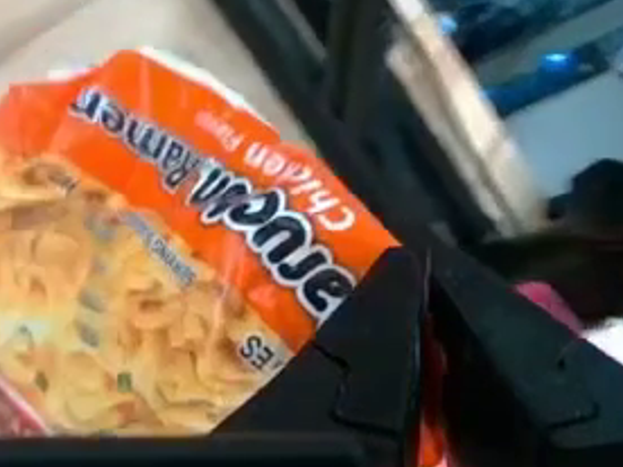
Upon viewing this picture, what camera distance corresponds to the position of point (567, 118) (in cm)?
288.3

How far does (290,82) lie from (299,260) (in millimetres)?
251

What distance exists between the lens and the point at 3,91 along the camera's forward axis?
252 millimetres

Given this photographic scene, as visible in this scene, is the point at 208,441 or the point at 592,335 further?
the point at 592,335

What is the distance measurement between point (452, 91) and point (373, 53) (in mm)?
161

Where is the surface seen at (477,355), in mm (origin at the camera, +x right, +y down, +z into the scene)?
(18, 13, 81)

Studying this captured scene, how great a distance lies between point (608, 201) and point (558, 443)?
0.294m

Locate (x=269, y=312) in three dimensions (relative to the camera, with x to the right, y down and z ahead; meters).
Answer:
(-0.005, 0.011, 0.104)

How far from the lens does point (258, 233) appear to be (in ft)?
0.352

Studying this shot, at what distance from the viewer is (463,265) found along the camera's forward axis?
10.1 centimetres

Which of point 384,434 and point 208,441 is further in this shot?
point 384,434

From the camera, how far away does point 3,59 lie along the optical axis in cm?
25.5

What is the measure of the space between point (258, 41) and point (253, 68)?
13 millimetres

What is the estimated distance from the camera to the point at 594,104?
3142 mm

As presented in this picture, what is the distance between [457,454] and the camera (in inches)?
3.82

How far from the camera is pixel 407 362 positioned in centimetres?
7.3

